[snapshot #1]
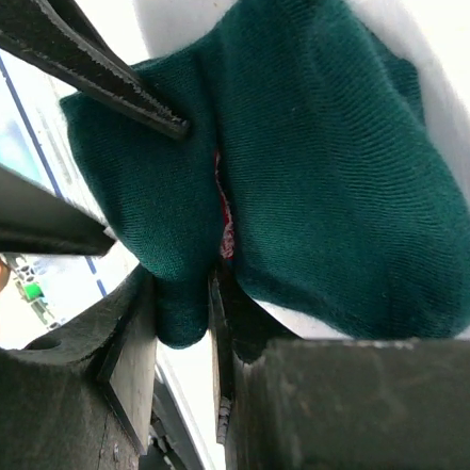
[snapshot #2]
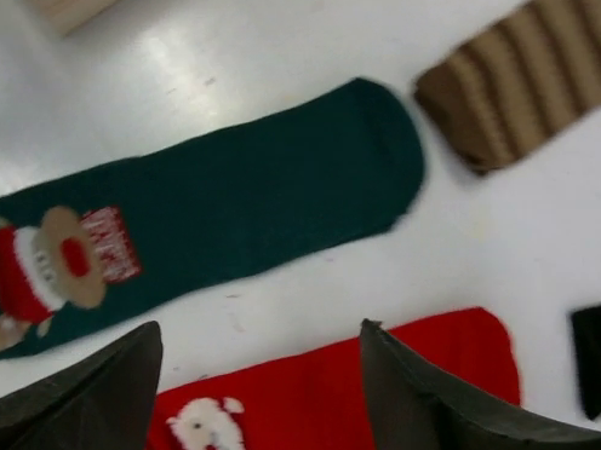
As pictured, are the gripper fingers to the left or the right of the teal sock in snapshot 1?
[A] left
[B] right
[A]

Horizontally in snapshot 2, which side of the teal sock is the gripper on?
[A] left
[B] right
[B]

